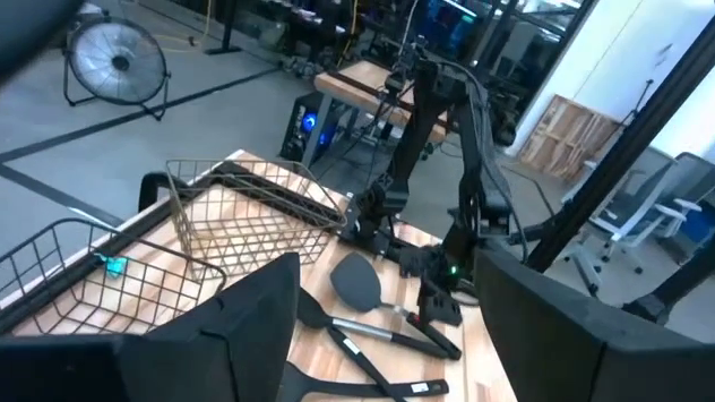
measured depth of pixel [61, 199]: 1852 millimeters
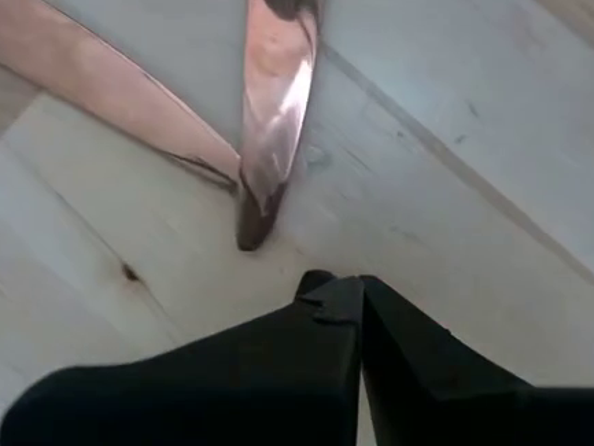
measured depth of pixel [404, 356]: 66 millimeters
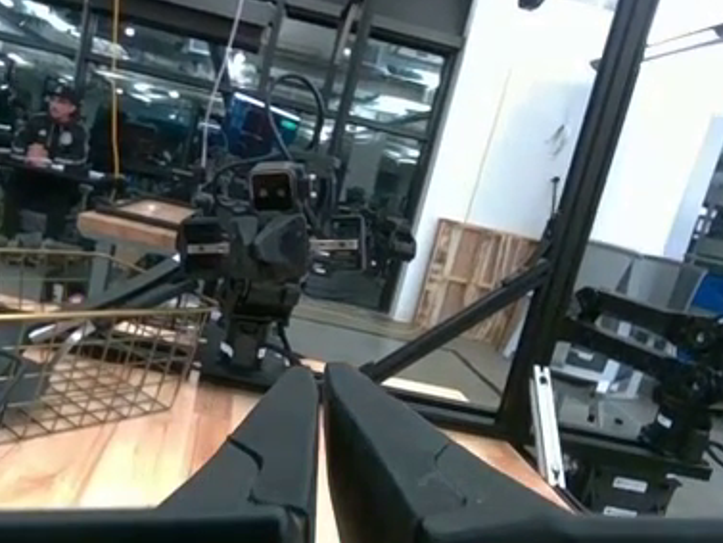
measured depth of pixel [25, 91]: 4456 millimeters
